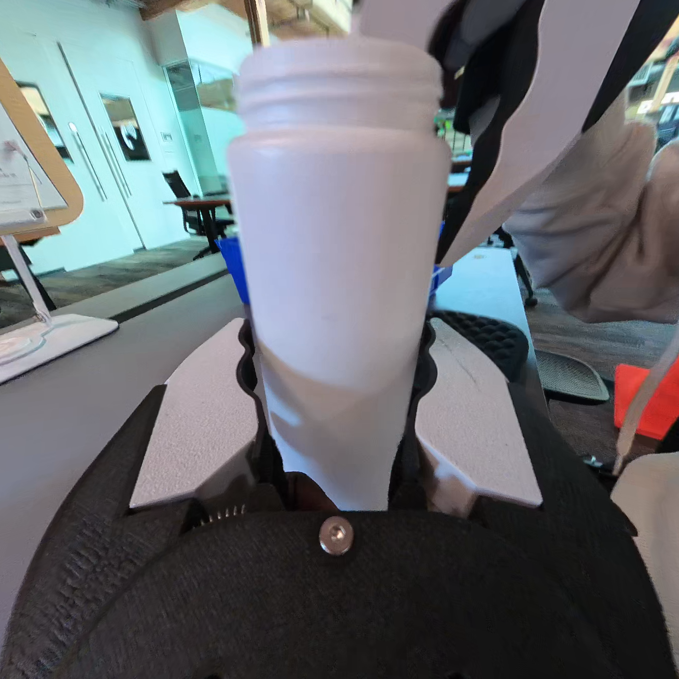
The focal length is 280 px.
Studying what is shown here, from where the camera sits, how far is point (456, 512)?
6.5 cm

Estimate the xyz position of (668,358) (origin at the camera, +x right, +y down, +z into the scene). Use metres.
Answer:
(0.200, 0.012, 0.173)

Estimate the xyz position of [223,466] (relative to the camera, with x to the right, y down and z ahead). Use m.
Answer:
(-0.026, 0.029, 0.064)

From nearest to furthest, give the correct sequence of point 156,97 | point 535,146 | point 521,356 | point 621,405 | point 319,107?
point 319,107
point 535,146
point 521,356
point 621,405
point 156,97

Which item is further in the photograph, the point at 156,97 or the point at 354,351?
the point at 156,97

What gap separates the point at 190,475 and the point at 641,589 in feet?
0.276

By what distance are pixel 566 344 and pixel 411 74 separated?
1.884 meters

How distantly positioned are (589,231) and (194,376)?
0.287 m

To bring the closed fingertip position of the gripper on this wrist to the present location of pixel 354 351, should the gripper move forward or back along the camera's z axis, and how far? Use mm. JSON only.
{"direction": "back", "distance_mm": 54}

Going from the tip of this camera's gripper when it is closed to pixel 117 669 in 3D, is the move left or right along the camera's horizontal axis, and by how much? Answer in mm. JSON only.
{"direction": "left", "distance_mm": 28}

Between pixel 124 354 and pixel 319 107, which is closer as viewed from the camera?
pixel 319 107

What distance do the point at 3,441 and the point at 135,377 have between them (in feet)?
0.346

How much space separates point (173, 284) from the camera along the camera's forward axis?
23.74 inches

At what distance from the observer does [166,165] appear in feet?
15.304

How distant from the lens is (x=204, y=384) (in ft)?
0.286

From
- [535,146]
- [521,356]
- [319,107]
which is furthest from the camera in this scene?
[521,356]

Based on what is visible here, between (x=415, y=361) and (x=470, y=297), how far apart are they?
363 mm

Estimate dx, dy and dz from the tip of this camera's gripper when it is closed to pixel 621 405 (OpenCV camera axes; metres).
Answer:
(1.044, 0.252, 0.909)

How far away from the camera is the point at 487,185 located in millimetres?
91

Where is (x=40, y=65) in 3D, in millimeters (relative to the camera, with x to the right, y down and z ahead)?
(-3397, -3104, 3233)

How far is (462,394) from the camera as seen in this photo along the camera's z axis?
83 millimetres

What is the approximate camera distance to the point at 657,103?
4019mm

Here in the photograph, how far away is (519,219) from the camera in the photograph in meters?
0.230

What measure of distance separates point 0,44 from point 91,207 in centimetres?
156.4

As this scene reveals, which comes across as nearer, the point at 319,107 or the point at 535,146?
the point at 319,107

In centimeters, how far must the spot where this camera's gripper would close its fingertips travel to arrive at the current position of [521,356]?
21.1

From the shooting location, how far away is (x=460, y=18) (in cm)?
8.9
